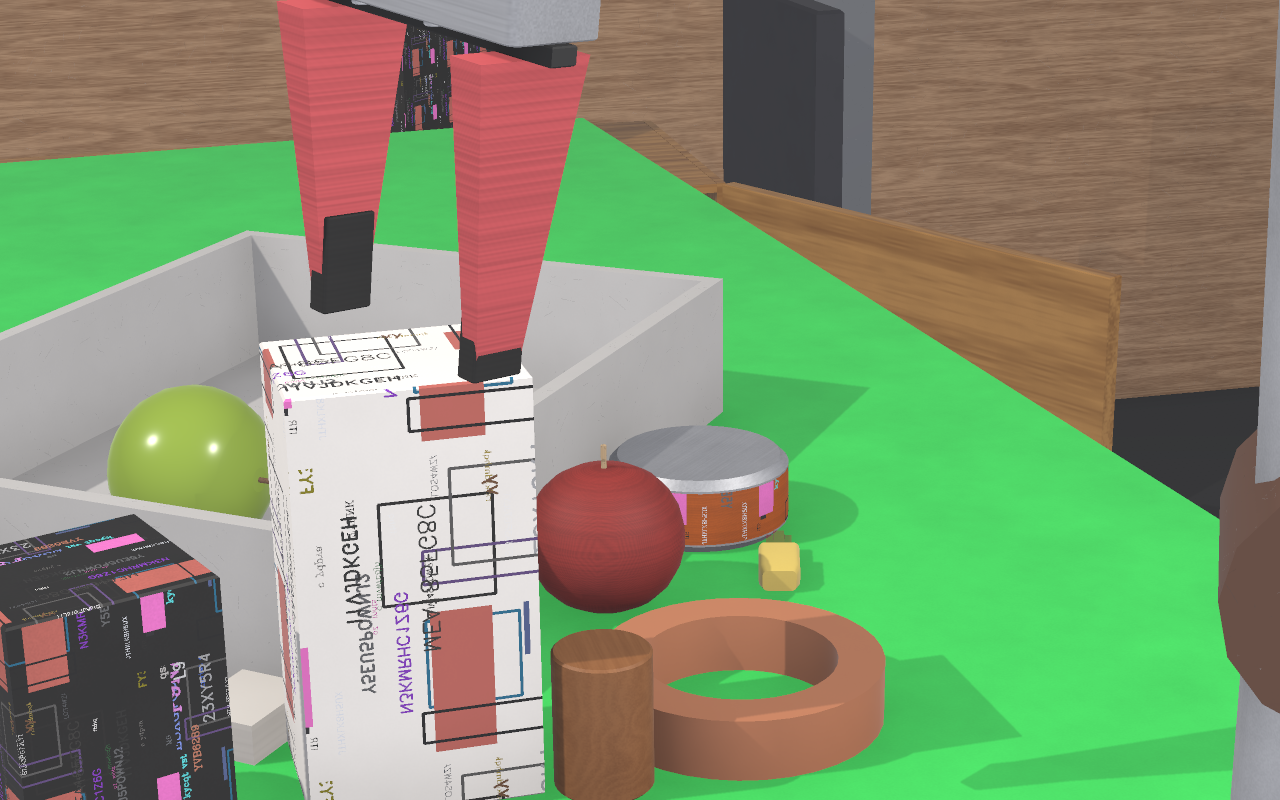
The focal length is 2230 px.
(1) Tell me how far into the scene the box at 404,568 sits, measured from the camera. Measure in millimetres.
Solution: 768 mm
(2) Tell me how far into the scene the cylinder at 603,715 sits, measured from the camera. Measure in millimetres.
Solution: 789 mm
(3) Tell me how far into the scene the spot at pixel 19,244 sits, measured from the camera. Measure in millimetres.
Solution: 1587 mm
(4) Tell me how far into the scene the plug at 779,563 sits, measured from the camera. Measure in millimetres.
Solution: 982 mm
